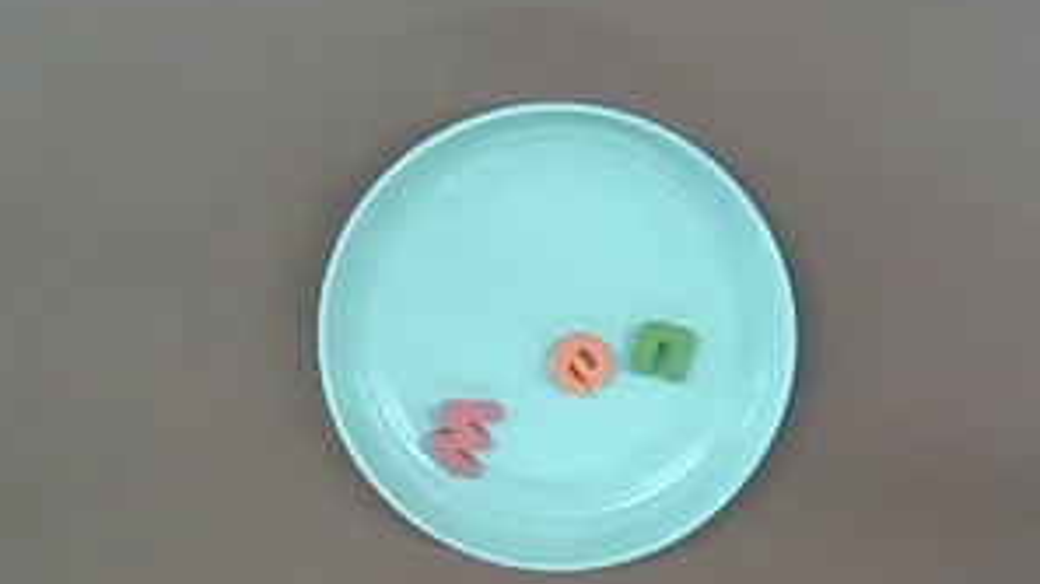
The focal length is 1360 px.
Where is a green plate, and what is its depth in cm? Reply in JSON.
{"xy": [551, 218], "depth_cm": 56.9}
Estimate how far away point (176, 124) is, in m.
0.557
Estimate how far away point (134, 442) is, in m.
0.592
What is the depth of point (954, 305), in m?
0.594
